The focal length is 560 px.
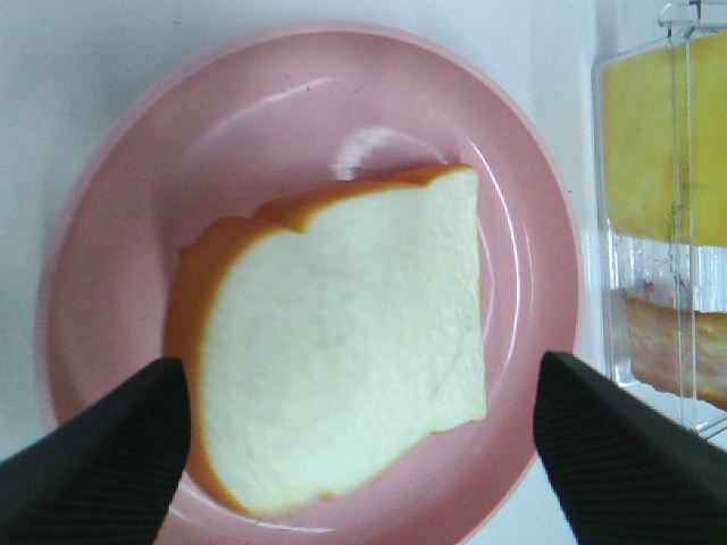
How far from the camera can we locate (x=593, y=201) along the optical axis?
0.288 meters

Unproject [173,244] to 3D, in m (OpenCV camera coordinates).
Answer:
(-0.064, -0.001, 0.190)

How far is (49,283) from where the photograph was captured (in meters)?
0.179

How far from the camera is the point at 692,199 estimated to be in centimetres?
24.1

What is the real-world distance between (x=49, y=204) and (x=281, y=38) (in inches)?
3.53

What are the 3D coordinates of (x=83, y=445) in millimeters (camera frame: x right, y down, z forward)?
(-40, 29, 82)

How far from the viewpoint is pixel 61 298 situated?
0.164 meters

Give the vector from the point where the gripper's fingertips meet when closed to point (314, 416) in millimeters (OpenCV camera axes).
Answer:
(-14, 20, 51)

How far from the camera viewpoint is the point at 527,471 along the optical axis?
9.60 inches

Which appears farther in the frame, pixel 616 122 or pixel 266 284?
pixel 616 122

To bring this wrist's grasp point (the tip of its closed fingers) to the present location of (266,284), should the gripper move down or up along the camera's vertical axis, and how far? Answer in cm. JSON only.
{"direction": "up", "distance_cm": 2.1}

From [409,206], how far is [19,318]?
131 millimetres

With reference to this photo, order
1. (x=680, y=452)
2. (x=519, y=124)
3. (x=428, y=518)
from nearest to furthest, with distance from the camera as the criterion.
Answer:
(x=680, y=452) < (x=519, y=124) < (x=428, y=518)

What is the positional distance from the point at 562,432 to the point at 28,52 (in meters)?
0.178

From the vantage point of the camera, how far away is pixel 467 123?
0.223 metres

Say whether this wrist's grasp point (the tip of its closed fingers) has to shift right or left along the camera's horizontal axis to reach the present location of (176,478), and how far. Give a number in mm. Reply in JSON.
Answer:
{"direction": "left", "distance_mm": 37}

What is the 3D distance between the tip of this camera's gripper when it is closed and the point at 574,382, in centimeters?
4.3

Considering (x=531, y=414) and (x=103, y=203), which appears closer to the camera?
(x=103, y=203)

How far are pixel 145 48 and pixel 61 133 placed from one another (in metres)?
0.038

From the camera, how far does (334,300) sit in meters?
0.171

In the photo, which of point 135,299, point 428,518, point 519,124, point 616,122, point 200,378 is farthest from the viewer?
point 616,122

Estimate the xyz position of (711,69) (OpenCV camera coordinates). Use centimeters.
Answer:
(13.7, -7.0, 22.2)

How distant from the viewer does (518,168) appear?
0.759 ft

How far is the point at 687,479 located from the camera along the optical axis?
0.237 ft

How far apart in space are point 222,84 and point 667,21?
0.183 meters

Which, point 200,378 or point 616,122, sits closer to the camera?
point 200,378

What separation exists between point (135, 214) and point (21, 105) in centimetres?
4.5
